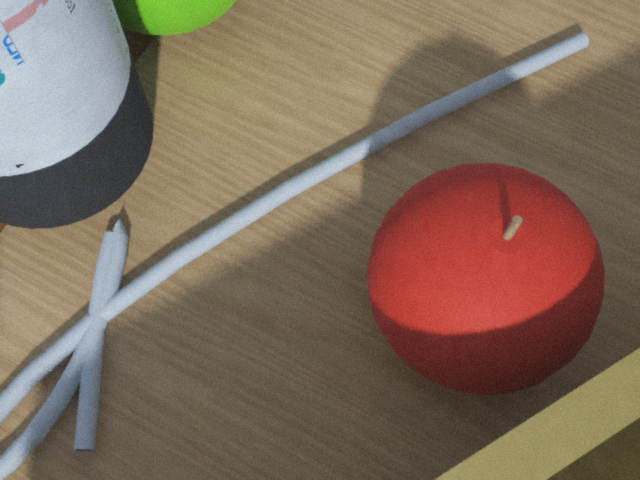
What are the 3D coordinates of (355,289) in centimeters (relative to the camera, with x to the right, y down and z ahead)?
(1.2, 1.7, 26.0)

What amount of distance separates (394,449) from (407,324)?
54mm

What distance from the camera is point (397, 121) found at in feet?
0.92

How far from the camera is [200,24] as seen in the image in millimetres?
280

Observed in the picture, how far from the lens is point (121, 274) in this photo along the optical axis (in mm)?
257

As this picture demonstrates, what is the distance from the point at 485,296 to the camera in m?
0.20

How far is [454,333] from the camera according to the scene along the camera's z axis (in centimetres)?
19.9

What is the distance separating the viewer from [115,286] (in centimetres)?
25.4

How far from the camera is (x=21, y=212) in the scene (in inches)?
10.03

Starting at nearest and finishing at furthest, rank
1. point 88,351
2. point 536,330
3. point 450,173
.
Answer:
point 536,330 < point 450,173 < point 88,351

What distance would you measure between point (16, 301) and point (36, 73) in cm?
9.2

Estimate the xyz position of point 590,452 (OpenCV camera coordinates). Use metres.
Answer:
(0.085, 0.067, 0.237)

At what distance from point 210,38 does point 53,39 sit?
4.45 inches

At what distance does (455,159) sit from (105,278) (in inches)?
5.24

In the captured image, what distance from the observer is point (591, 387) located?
0.17m

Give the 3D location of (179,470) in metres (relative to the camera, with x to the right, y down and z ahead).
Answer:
(-0.044, 0.072, 0.236)

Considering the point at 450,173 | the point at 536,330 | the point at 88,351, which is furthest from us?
the point at 88,351

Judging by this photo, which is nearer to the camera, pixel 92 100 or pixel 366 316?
pixel 92 100

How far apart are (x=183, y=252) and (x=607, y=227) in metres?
0.15

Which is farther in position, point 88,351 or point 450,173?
point 88,351

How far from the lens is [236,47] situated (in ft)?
0.98

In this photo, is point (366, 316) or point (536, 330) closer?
point (536, 330)

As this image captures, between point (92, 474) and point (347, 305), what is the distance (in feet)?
0.32
